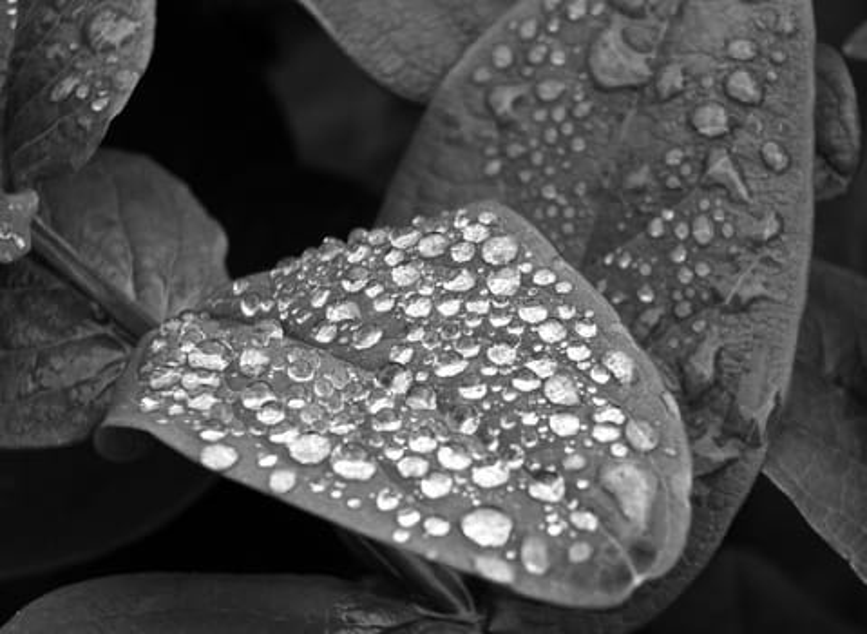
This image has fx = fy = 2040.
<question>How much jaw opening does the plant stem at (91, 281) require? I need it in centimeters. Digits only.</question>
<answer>0.3</answer>
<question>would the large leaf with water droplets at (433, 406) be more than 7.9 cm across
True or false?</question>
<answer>False.</answer>
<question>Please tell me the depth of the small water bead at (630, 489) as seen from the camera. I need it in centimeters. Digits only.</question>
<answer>17.7</answer>
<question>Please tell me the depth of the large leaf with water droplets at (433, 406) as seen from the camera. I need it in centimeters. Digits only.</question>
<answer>18.7</answer>
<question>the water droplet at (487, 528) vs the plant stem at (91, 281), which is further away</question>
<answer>plant stem</answer>
